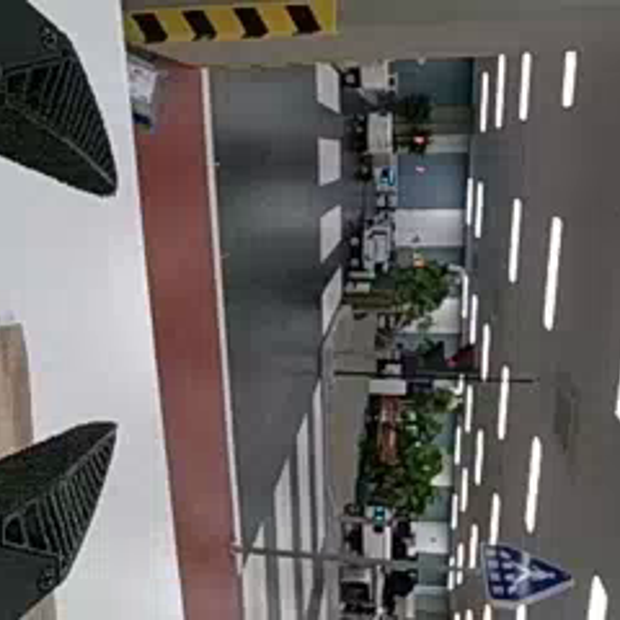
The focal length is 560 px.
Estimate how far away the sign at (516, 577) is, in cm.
312.4
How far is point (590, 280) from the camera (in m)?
5.069
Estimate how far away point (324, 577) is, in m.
6.853
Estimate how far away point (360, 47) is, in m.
2.300
